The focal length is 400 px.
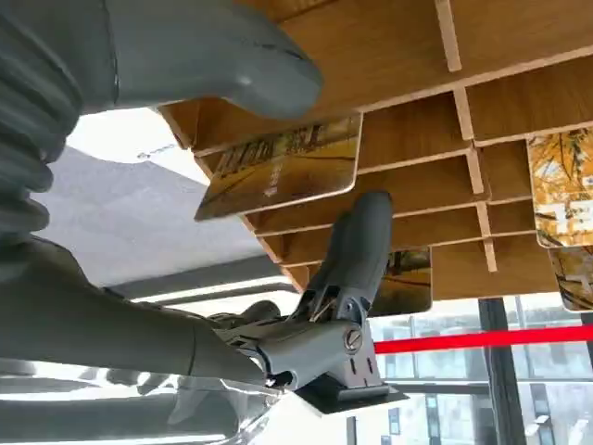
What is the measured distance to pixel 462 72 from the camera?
0.379 feet

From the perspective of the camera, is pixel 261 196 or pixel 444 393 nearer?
pixel 261 196

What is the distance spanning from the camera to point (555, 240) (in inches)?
5.53

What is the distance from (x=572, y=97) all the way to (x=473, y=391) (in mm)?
3431

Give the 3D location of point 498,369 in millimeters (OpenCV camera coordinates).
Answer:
(1473, 1070, 2830)

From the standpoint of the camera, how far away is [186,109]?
157mm

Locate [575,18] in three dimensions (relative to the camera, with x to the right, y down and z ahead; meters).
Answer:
(0.076, -0.056, 0.106)

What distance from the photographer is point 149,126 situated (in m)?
0.256

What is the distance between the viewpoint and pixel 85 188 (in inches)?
85.05

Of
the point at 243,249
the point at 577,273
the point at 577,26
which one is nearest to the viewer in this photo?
the point at 577,26

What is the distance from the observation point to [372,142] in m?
0.151

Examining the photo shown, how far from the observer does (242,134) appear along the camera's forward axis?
151 mm

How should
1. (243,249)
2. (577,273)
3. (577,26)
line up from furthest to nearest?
(243,249)
(577,273)
(577,26)

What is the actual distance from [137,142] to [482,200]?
0.226 metres

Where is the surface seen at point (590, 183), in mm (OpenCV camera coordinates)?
(102, -14, 134)

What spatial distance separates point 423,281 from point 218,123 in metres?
0.105

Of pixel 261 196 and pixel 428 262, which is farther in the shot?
pixel 428 262

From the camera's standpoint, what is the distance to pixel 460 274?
0.631ft

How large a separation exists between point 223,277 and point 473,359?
81.19 inches

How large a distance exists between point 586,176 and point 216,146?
13.4cm

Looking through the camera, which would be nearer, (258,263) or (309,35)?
(309,35)

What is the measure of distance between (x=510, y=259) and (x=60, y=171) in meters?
2.218

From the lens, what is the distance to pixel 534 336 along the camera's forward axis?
1.183 m
